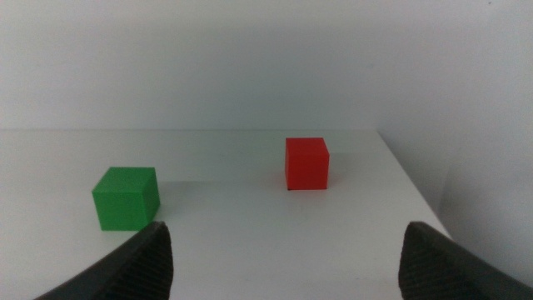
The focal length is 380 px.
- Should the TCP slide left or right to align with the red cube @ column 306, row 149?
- right
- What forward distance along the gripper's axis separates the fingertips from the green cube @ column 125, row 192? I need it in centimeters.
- 24.9 cm
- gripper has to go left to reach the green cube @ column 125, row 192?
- yes
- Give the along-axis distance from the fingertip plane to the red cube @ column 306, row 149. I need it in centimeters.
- 34.5 cm
